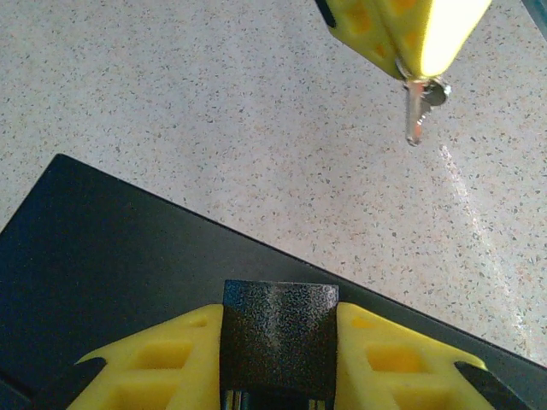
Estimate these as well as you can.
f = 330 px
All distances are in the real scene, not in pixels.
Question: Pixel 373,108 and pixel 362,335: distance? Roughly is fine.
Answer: 27 cm.

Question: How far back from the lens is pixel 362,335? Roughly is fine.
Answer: 7 cm.

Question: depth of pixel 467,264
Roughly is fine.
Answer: 26 cm.

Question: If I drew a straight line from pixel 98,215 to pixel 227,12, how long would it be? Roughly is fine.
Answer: 33 cm.

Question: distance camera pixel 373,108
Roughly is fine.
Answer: 31 cm.

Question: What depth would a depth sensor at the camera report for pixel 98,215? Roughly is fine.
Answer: 12 cm.

